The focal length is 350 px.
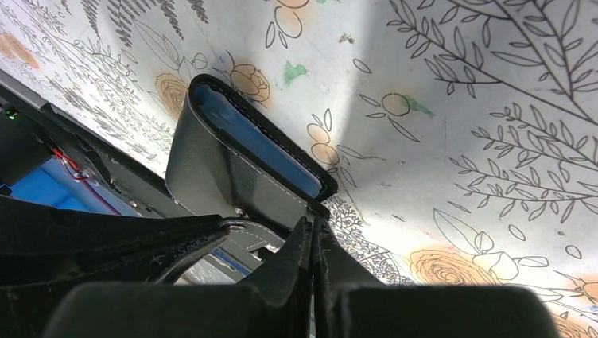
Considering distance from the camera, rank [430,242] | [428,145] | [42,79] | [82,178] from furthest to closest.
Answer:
[82,178], [42,79], [430,242], [428,145]

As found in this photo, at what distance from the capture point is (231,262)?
33.9cm

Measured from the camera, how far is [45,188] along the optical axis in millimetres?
647

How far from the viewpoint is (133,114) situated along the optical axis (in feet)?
0.72

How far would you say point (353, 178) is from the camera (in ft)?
0.44

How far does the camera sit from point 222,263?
0.35m

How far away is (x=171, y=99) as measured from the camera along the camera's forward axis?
177 millimetres

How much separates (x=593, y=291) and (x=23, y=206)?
0.572ft

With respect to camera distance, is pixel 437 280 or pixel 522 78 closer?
pixel 522 78

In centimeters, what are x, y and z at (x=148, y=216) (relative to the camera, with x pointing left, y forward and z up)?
(17.4, 40.3, -5.6)

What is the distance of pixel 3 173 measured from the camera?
14.06 inches

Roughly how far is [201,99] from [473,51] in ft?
0.33

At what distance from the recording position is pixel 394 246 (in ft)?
0.50

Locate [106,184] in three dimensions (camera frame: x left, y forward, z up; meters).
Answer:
(0.213, 0.391, -0.017)

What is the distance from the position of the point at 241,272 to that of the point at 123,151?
15.7cm

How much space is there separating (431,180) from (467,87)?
3.7cm

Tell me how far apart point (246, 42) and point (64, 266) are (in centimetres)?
8.9

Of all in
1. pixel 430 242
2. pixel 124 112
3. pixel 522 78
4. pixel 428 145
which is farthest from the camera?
pixel 124 112

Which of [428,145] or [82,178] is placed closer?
[428,145]

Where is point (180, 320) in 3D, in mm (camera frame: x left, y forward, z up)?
(11, 32, -14)

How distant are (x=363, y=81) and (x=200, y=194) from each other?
11.8cm

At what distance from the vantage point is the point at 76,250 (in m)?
0.11

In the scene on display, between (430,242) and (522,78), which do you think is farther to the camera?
(430,242)
